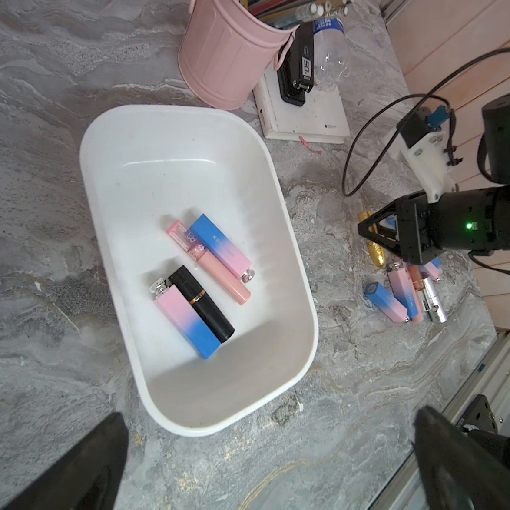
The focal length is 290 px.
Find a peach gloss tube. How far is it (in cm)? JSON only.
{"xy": [207, 261], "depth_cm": 28.8}
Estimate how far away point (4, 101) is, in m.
0.242
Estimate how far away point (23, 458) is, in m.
0.208
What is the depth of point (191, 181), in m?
0.310
